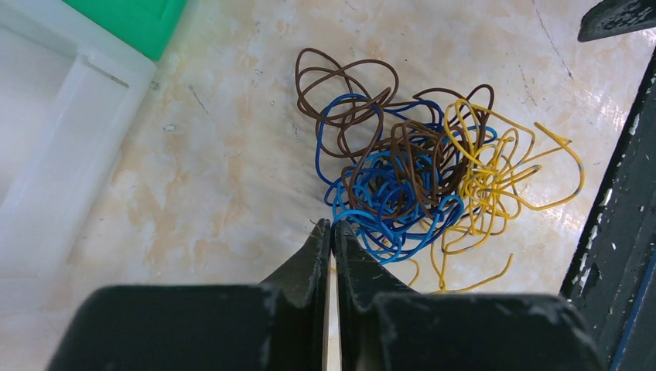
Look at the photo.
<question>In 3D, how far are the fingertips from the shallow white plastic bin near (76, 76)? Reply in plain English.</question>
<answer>approx 4.8 inches</answer>
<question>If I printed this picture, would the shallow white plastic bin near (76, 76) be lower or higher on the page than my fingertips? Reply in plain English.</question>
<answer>The shallow white plastic bin near (76, 76) is higher in the picture.</answer>
